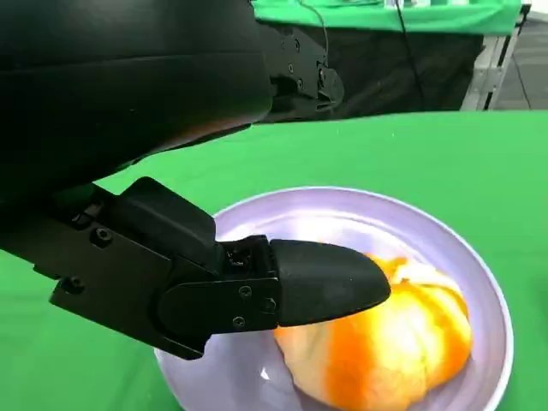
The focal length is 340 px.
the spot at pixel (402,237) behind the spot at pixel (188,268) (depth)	16 cm.
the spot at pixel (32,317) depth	22 cm.
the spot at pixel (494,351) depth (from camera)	16 cm.
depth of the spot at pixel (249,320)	9 cm.
